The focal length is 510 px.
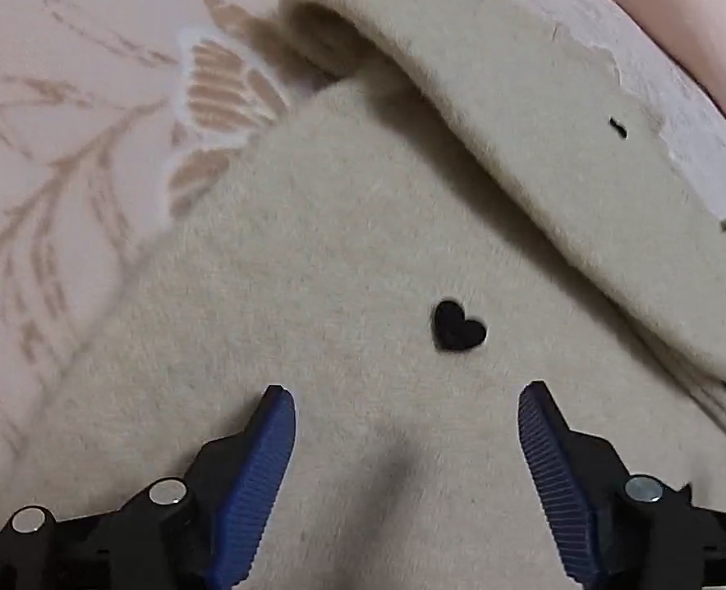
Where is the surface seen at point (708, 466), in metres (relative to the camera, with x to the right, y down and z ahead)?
(0.187, 0.099, 0.221)

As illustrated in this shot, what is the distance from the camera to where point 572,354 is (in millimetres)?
191

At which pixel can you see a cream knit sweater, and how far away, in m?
(324,253), 0.148 m

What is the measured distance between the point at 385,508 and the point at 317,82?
15.9 cm

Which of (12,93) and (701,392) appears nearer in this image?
(12,93)

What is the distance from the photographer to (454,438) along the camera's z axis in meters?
0.147

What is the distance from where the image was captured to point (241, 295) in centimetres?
13.1

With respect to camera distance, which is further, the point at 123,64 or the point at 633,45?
the point at 633,45

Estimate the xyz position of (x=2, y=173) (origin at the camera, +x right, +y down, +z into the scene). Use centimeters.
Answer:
(-10.3, -3.2, 11.4)

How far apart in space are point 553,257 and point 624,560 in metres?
0.163

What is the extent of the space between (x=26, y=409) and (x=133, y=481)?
32 millimetres

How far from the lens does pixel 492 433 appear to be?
0.155m

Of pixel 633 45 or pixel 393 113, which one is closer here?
pixel 393 113

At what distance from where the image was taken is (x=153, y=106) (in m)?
0.149

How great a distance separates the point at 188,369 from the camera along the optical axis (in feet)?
0.387

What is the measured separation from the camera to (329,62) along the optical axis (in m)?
0.189

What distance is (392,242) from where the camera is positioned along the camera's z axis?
16.2 centimetres

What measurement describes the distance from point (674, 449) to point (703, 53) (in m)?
0.728
